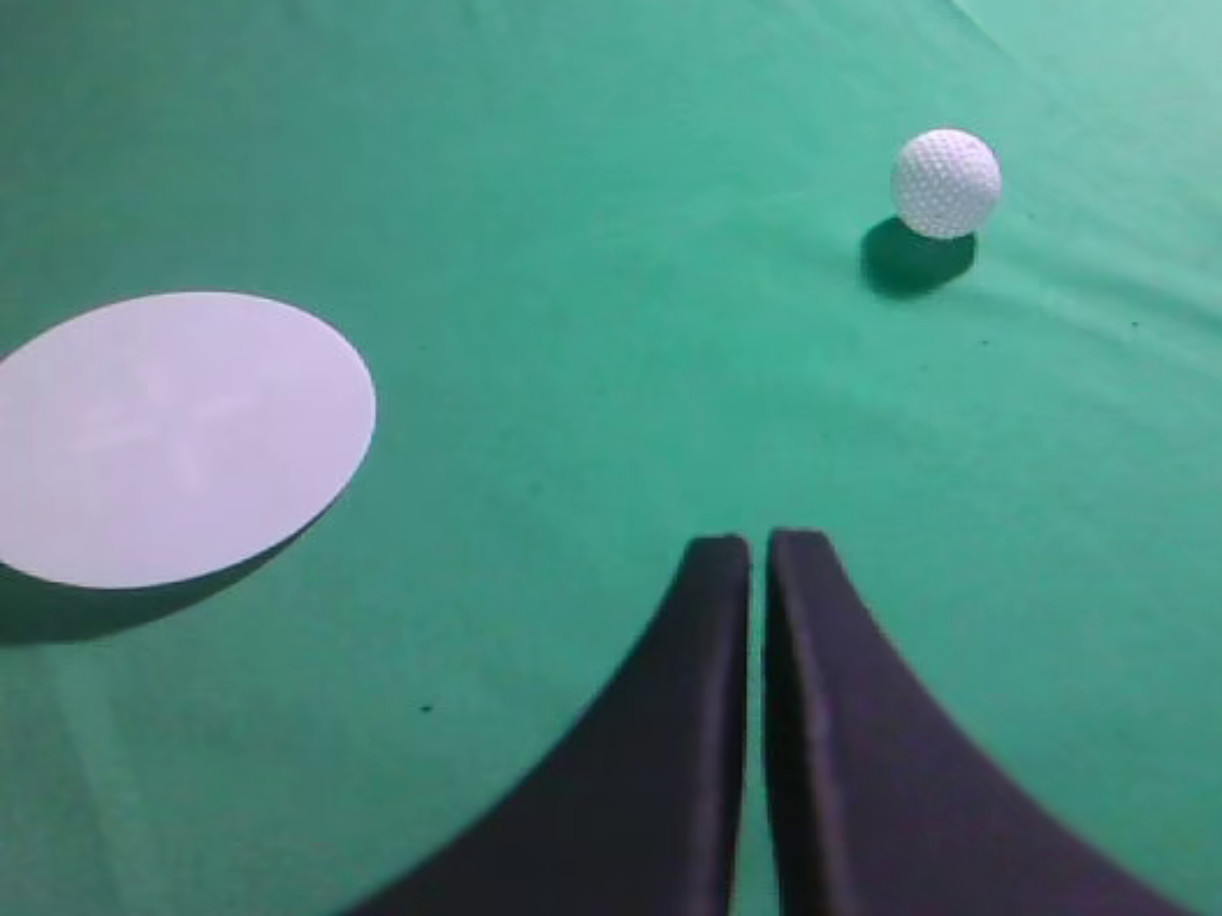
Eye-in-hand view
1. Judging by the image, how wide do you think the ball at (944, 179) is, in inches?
1.5
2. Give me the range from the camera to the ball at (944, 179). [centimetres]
39.9
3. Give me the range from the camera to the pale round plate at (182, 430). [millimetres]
352
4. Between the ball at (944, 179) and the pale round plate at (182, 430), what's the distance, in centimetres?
26.0
